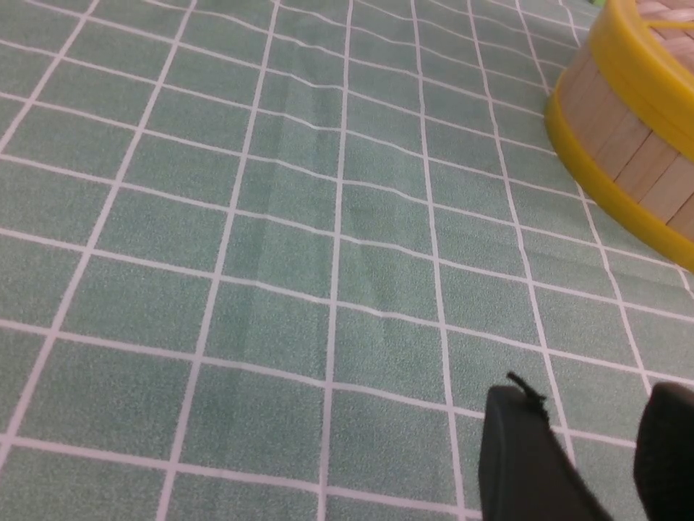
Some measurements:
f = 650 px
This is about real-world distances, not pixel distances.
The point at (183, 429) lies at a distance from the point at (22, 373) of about 5.2 cm.
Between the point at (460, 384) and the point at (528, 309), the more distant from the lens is the point at (528, 309).
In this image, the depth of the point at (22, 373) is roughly 20.1 cm.
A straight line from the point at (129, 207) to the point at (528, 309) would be 18.0 cm long.
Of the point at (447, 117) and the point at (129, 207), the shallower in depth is the point at (129, 207).
